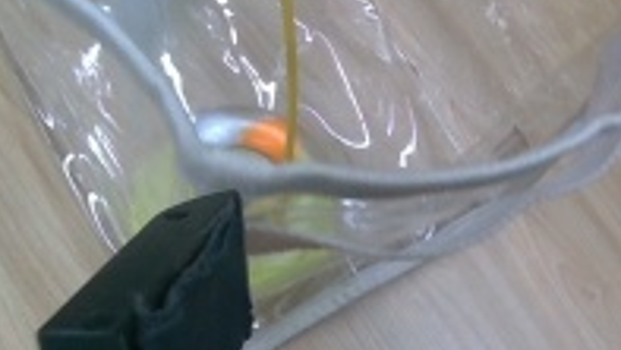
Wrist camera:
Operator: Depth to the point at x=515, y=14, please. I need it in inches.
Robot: 17.1 inches
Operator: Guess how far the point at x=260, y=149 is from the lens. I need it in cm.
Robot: 35.9 centimetres
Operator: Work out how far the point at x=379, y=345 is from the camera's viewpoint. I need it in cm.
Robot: 33.8 centimetres
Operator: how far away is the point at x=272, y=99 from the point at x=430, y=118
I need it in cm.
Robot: 9.0 centimetres
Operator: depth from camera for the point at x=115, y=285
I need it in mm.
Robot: 76 millimetres
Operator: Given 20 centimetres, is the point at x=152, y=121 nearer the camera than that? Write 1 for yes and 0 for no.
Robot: 0
